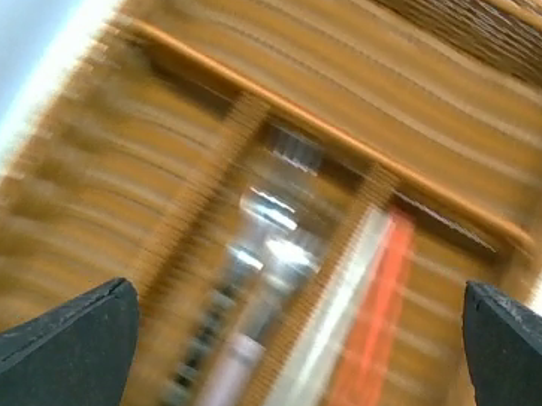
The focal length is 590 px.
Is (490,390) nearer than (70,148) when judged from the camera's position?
Yes

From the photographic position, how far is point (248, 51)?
39.9 cm

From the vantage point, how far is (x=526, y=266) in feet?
0.991

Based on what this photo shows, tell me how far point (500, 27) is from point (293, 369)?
0.792 ft

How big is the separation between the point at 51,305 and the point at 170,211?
0.095 m

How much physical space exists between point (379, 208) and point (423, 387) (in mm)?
112

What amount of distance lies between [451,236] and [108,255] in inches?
8.51

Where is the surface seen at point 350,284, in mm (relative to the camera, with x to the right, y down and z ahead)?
(49, 50, 355)

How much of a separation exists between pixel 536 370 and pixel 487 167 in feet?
0.965

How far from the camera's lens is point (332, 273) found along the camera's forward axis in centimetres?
34.1

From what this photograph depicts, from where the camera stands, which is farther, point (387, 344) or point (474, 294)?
point (387, 344)

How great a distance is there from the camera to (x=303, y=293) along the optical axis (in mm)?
359

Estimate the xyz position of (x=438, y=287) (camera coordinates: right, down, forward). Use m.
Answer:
(0.104, 0.052, 0.355)

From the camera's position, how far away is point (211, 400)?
34.8cm

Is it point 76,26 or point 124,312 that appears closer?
point 124,312

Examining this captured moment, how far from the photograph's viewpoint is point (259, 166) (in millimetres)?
381

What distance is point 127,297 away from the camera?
146mm

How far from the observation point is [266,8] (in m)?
0.403

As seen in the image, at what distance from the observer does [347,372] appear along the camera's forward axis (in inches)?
13.67

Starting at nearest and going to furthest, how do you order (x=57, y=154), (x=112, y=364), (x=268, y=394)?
(x=112, y=364)
(x=268, y=394)
(x=57, y=154)

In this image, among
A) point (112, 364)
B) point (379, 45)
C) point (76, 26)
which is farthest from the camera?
point (76, 26)

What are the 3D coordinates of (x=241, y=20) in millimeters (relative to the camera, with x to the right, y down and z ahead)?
(-19, -123, 403)

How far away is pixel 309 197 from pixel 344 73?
0.285 ft
